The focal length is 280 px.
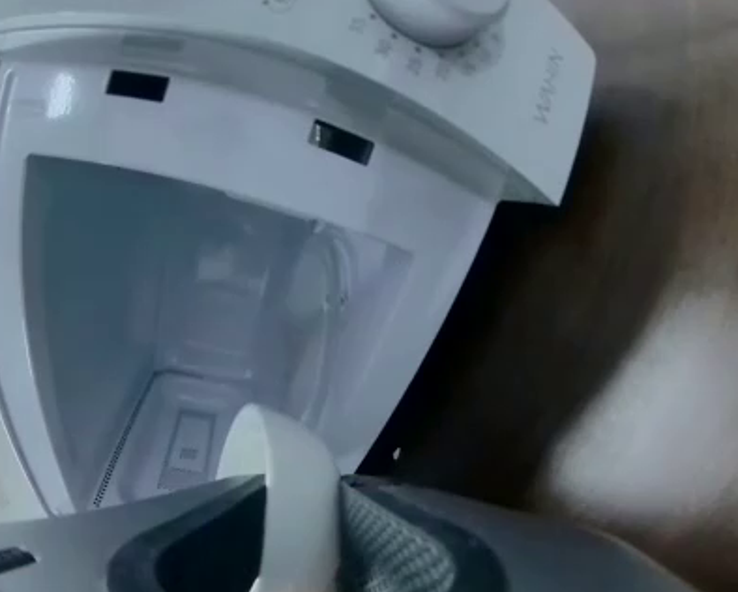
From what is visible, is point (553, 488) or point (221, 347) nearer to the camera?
point (553, 488)

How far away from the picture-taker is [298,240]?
38.0cm

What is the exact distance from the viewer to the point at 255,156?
95mm

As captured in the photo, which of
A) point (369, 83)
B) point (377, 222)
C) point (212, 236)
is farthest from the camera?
point (212, 236)

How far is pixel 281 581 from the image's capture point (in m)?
0.07

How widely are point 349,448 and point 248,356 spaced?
0.30 m

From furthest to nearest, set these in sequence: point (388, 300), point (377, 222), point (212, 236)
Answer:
point (212, 236)
point (388, 300)
point (377, 222)

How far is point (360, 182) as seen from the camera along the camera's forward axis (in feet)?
0.37

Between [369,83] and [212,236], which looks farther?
[212,236]

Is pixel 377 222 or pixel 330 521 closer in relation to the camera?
pixel 330 521

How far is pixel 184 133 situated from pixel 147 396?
14.05 inches

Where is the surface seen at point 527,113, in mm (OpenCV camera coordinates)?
(58, -65, 91)

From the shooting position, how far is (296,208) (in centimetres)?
10.7

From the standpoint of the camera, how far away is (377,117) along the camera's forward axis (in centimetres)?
9.5

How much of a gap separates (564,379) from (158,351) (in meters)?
0.45

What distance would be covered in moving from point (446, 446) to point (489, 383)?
4.1 cm

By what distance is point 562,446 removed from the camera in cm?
9.1

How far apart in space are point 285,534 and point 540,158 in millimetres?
167

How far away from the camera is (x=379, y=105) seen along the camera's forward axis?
0.09 meters

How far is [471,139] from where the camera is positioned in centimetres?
9.1

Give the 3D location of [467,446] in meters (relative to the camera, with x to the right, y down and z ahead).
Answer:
(0.051, 0.072, 0.127)

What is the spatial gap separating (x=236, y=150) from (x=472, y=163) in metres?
0.09

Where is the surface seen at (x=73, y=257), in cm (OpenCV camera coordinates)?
(-16.4, -2.9, 10.8)
